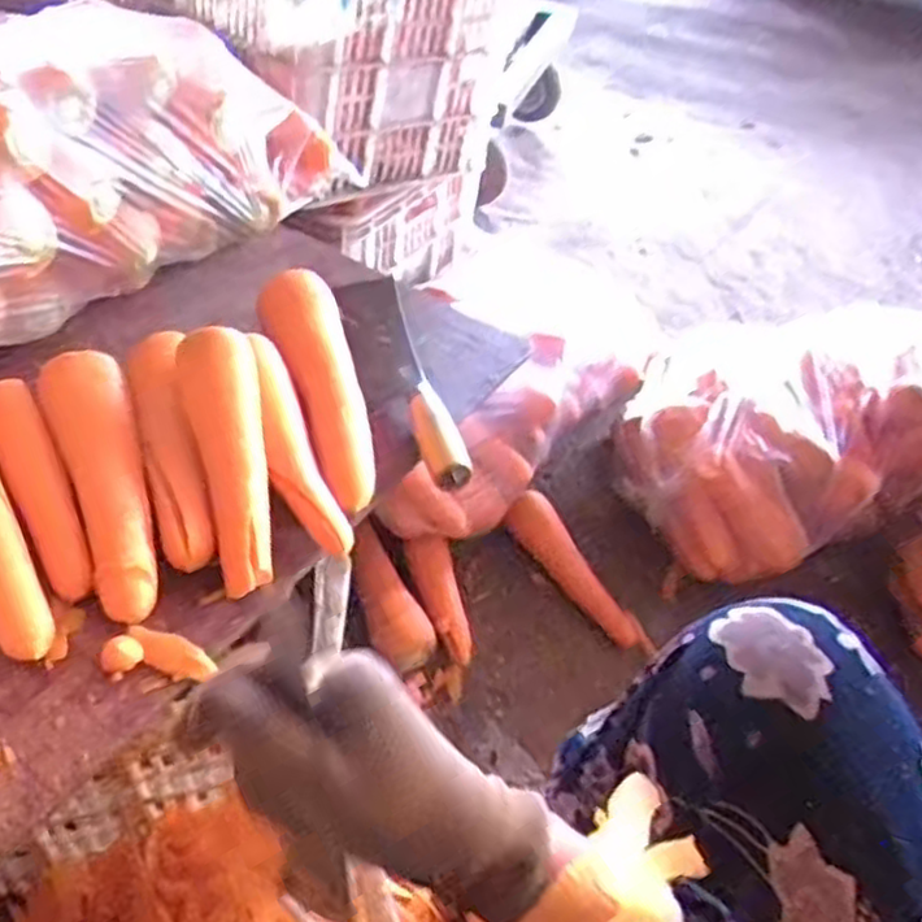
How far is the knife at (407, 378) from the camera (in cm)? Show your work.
Edges: (355, 283), (443, 487)
Physical size parallel to the image plane: about 18.5 cm
Apparent size = sqrt((443 - 355)^2 + (487 - 283)^2) = 222 px
Focal length: about 880 px
Distance from the camera = focal length * physical size / apparent size = 880 * 18.5 / 222 = 73.3 cm
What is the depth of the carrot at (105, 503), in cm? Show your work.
Edges: (67, 351), (148, 617)
Physical size parallel to the image plane: about 19.1 cm
Apparent size = sqrt((148 - 67)^2 + (617 - 351)^2) = 278 px
Distance from the camera = focal length * physical size / apparent size = 880 * 19.1 / 278 = 60.5 cm
